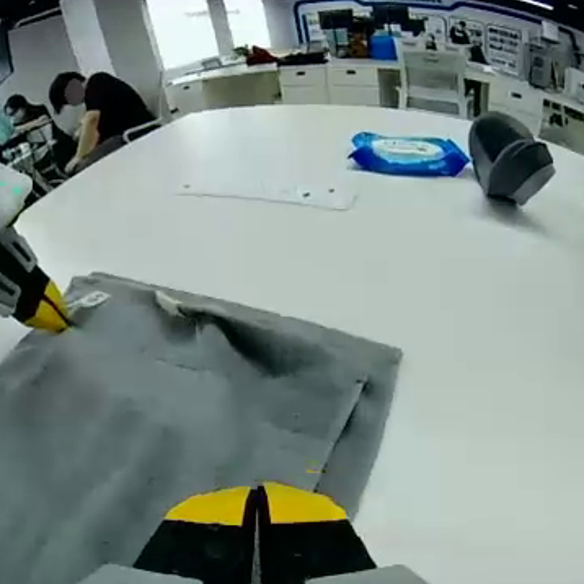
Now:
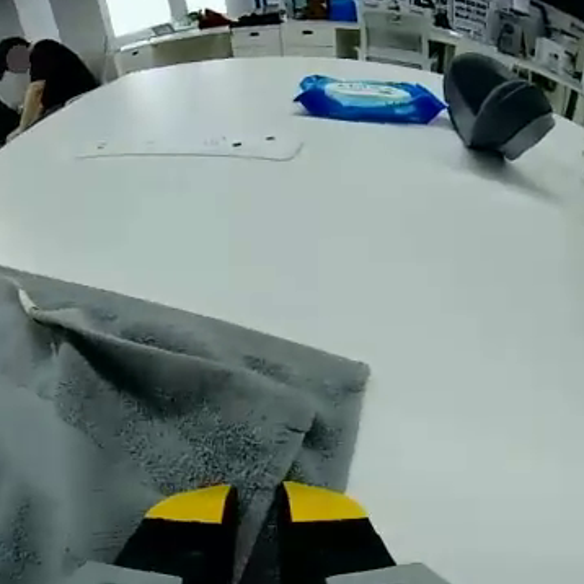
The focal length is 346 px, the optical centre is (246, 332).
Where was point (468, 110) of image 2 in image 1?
[489, 161]
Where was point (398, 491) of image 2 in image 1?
[422, 426]
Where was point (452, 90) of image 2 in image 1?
[476, 143]
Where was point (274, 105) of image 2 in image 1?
[330, 158]
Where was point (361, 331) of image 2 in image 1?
[398, 331]
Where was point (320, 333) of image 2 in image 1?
[371, 331]
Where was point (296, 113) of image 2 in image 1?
[349, 167]
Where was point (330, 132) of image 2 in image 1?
[377, 186]
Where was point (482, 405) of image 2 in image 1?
[479, 379]
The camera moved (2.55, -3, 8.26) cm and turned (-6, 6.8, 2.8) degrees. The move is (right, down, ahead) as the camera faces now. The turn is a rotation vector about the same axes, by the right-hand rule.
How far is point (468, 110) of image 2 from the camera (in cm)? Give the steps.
In image 1: (489, 161)
Lens distortion: too large to triangulate
Depth by eye ~ 28.4 cm
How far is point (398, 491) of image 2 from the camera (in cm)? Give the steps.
In image 1: (422, 426)
Lens distortion: too large to triangulate
Depth by eye ~ 11.4 cm
